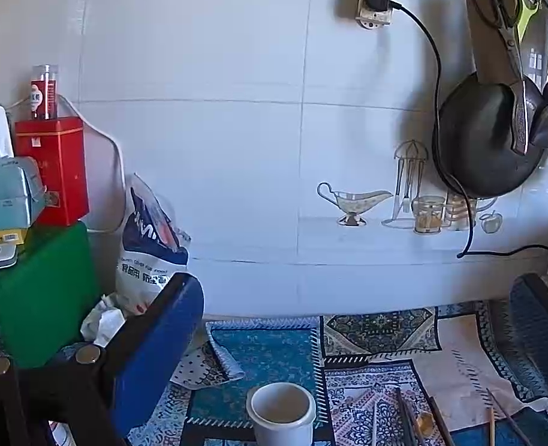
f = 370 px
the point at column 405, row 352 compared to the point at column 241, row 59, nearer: point at column 241, row 59
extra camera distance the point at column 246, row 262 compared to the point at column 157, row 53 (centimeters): 12.1
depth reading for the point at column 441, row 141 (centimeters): 53.7
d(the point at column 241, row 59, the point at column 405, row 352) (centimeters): 62.6
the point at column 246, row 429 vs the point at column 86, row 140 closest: point at column 246, row 429
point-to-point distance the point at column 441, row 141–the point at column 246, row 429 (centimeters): 55.9
